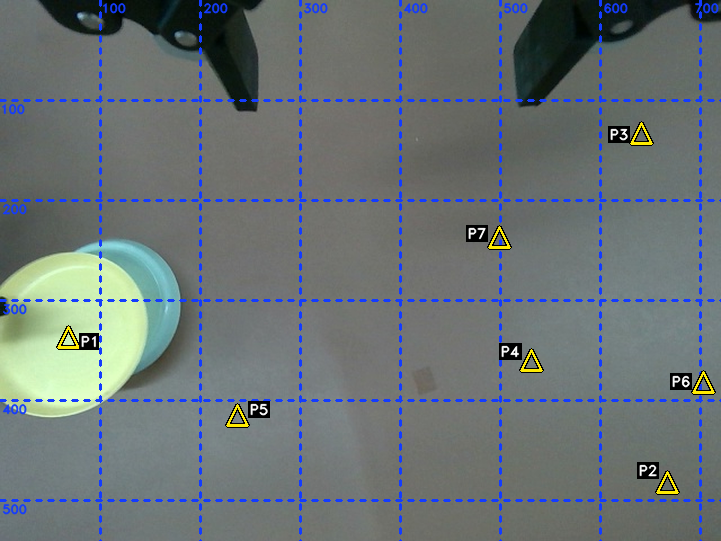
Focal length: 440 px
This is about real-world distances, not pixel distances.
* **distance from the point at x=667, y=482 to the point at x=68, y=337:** 70.6 cm
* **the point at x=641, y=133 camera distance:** 59.1 cm
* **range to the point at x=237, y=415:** 53.8 cm
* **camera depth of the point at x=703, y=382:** 53.9 cm
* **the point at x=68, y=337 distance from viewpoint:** 45.7 cm
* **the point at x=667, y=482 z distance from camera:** 52.2 cm
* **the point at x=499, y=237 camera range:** 57.0 cm
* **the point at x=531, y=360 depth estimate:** 54.6 cm
